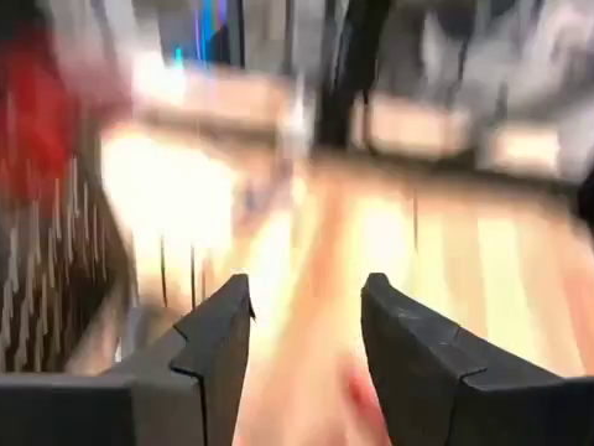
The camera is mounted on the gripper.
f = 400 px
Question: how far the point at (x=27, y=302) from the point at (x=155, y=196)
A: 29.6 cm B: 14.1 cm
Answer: A

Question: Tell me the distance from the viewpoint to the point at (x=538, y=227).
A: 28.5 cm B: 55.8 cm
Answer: B

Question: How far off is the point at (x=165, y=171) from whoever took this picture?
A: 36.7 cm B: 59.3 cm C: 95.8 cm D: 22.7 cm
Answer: B

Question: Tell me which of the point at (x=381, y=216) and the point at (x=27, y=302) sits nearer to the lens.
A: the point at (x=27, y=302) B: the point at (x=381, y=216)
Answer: A

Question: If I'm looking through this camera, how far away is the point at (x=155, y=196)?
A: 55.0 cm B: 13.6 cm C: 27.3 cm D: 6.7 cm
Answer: A

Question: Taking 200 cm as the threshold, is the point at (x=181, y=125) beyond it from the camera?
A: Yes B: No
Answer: B

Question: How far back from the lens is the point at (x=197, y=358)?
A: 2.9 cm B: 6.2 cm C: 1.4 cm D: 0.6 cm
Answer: B

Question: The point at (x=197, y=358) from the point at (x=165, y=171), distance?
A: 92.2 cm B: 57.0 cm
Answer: B

